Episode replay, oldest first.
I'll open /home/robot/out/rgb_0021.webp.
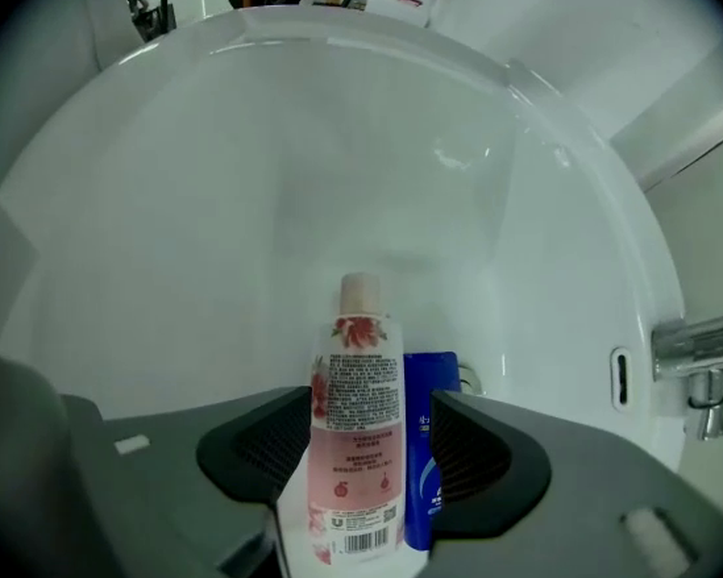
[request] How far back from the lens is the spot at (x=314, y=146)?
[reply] Around 18 cm.
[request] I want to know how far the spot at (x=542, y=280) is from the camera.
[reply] Around 15 cm.
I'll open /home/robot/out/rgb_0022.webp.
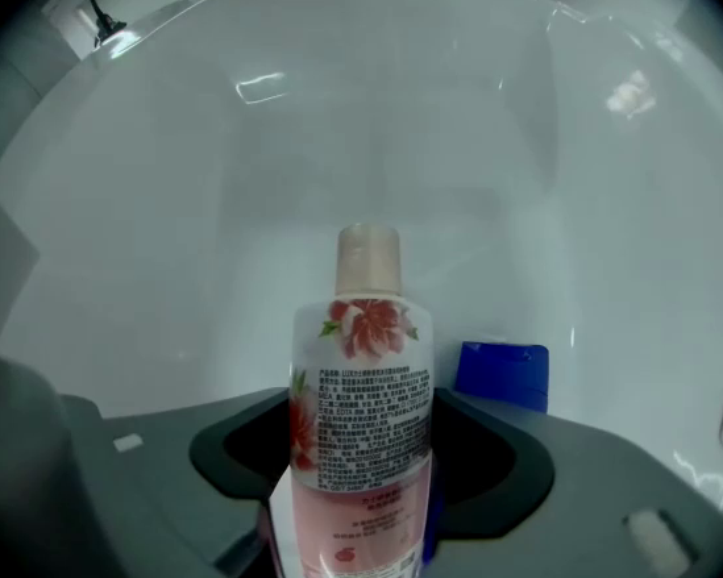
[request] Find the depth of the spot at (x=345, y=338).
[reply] Around 6 cm.
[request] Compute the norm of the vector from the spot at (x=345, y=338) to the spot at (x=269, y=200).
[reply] Around 14 cm.
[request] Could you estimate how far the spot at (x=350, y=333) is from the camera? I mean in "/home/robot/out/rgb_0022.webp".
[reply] Around 6 cm.
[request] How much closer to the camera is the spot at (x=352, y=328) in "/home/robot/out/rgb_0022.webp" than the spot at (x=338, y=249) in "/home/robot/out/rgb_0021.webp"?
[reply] 12 cm.
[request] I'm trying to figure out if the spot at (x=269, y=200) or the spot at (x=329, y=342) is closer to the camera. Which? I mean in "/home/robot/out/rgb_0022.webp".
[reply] The spot at (x=329, y=342).
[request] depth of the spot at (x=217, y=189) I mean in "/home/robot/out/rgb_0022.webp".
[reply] Around 16 cm.
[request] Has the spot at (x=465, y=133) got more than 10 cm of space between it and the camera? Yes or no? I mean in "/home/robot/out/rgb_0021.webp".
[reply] Yes.
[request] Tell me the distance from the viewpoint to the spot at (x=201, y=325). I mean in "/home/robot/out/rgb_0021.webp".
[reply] Around 15 cm.
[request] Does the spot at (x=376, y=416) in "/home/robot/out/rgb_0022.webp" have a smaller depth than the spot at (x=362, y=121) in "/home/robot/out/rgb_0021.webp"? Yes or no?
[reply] Yes.
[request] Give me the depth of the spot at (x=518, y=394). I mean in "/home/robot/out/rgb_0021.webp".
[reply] Around 15 cm.
